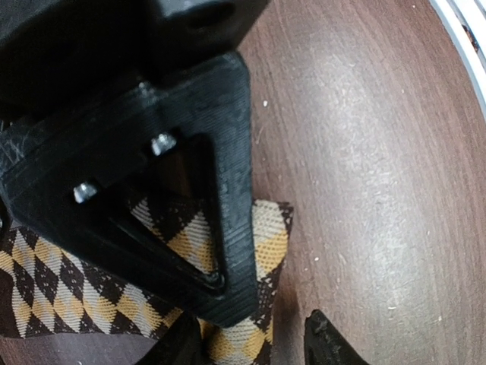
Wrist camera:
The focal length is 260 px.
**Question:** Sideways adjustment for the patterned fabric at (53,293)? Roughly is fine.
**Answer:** Estimate: 13 centimetres to the left.

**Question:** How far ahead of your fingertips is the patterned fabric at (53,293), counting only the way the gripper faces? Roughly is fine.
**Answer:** That'd be 2 centimetres.

